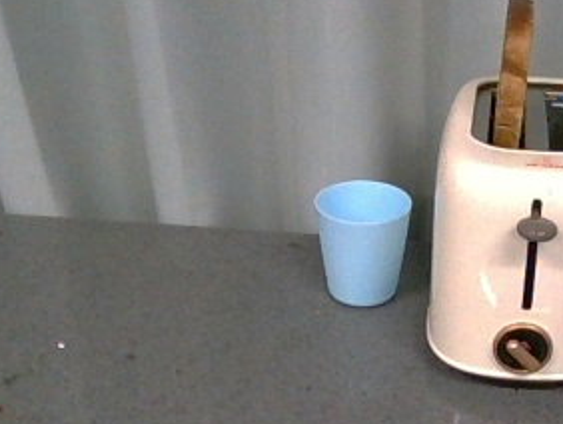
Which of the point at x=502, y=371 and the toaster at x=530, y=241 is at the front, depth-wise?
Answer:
the toaster at x=530, y=241
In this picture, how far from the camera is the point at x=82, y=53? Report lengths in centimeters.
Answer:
roughly 78.4 centimeters
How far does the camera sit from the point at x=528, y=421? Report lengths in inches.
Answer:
roughly 20.2 inches
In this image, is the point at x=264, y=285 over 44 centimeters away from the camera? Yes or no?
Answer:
yes
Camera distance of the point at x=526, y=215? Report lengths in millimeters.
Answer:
roughly 476 millimeters
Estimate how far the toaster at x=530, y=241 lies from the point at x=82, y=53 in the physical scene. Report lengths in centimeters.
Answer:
roughly 48.7 centimeters
